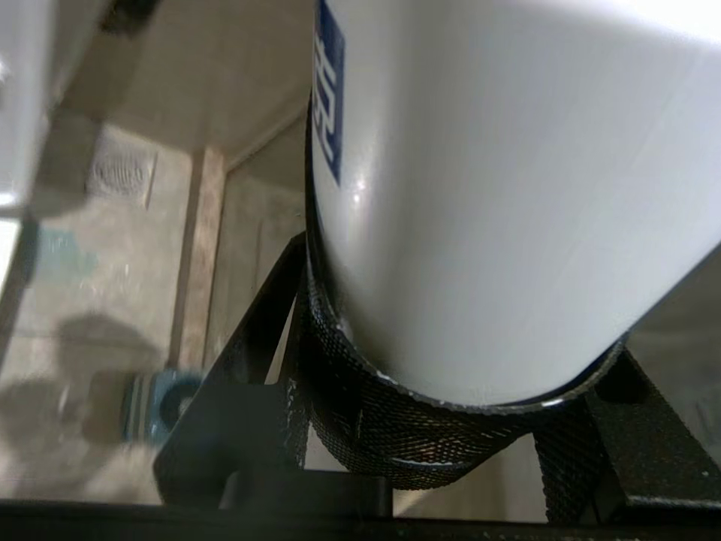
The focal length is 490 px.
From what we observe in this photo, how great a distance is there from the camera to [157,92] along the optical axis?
79.5 cm

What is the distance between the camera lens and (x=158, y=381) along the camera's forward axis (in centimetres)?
67.4

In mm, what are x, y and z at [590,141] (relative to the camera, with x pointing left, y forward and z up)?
(-22, 45, 12)

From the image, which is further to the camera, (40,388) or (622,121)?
(40,388)

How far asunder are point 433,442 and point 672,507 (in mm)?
37

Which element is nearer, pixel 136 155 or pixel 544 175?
pixel 544 175

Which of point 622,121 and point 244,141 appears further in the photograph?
point 244,141

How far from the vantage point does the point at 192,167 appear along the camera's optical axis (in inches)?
38.64

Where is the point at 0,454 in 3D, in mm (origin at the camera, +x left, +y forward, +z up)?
(511, 678, -262)

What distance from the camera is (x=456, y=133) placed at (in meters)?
0.05

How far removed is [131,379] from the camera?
81.3cm

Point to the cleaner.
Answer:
(530, 188)

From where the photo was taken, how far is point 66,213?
2.660 feet

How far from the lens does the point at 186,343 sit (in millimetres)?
841

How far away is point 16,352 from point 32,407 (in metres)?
0.09

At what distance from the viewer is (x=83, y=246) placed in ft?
2.68

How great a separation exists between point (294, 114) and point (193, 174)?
0.28 m

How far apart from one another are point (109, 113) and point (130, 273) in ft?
0.94
